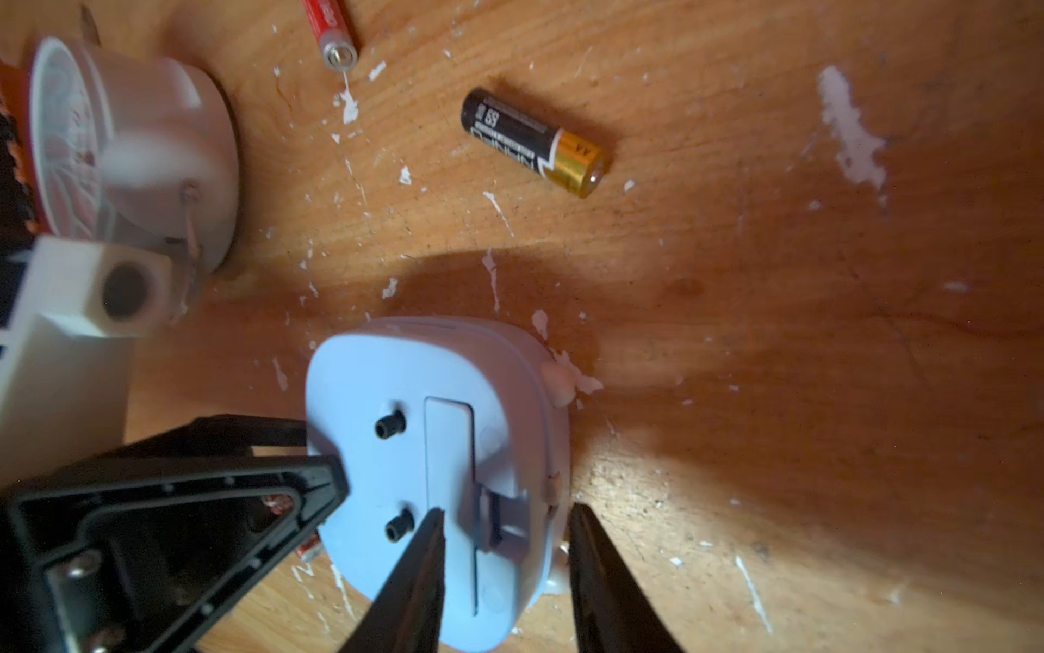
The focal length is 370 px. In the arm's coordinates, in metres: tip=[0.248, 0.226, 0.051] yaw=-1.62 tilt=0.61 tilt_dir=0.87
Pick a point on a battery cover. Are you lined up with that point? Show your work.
Battery cover: pixel (448, 446)
Where the gripper would land if lowered straight down: (516, 522)
Error right in the image ≈ -0.020 m
Error up in the image ≈ 0.016 m
Image right, in the arm's axes = (cos(yaw), sin(yaw)) = (cos(-1.62), sin(-1.62)) = (-0.049, -0.999)
Image up, in the arm's axes = (-sin(yaw), cos(yaw)) = (0.999, -0.049)
Move = error right * image right + error up * image up = -0.020 * (-0.049, -0.999) + 0.016 * (0.999, -0.049) = (0.017, 0.019) m
Goal = tip + move = (0.248, 0.226) + (0.017, 0.019) = (0.265, 0.245) m
Length of the move = sqrt(0.017^2 + 0.019^2) = 0.025 m
Lined up (within 0.02 m)? 0.025 >= 0.02, so no
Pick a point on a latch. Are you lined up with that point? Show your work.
Latch: pixel (498, 518)
Where the gripper would land if lowered straight down: (516, 522)
Error right in the image ≈ -0.005 m
Error up in the image ≈ 0.000 m
Image right, in the arm's axes = (cos(yaw), sin(yaw)) = (cos(-1.62), sin(-1.62)) = (-0.049, -0.999)
Image up, in the arm's axes = (-sin(yaw), cos(yaw)) = (0.999, -0.049)
Move = error right * image right + error up * image up = -0.005 * (-0.049, -0.999) + 0.000 * (0.999, -0.049) = (0.000, 0.005) m
Goal = tip + move = (0.248, 0.226) + (0.000, 0.005) = (0.248, 0.231) m
Length of the move = sqrt(0.000^2 + 0.005^2) = 0.005 m
Lined up (within 0.02 m)? 0.005 < 0.02, so yes
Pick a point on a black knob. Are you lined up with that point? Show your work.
Black knob: pixel (399, 530)
Where the gripper would land if lowered straight down: (516, 522)
Error right in the image ≈ -0.034 m
Error up in the image ≈ -0.009 m
Image right, in the arm's axes = (cos(yaw), sin(yaw)) = (cos(-1.62), sin(-1.62)) = (-0.049, -0.999)
Image up, in the arm's axes = (-sin(yaw), cos(yaw)) = (0.999, -0.049)
Move = error right * image right + error up * image up = -0.034 * (-0.049, -0.999) + (-0.009) * (0.999, -0.049) = (-0.007, 0.034) m
Goal = tip + move = (0.248, 0.226) + (-0.007, 0.034) = (0.241, 0.260) m
Length of the move = sqrt((-0.007)^2 + 0.034^2) = 0.035 m
Lined up (within 0.02 m)? 0.035 >= 0.02, so no
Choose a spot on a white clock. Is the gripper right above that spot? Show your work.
White clock: pixel (159, 152)
Where the gripper would land if lowered straight down: (516, 522)
Error right in the image ≈ -0.177 m
Error up in the image ≈ 0.110 m
Image right, in the arm's axes = (cos(yaw), sin(yaw)) = (cos(-1.62), sin(-1.62)) = (-0.049, -0.999)
Image up, in the arm's axes = (-sin(yaw), cos(yaw)) = (0.999, -0.049)
Move = error right * image right + error up * image up = -0.177 * (-0.049, -0.999) + 0.110 * (0.999, -0.049) = (0.119, 0.171) m
Goal = tip + move = (0.248, 0.226) + (0.119, 0.171) = (0.367, 0.397) m
Length of the move = sqrt(0.119^2 + 0.171^2) = 0.208 m
Lined up (within 0.02 m)? 0.208 >= 0.02, so no
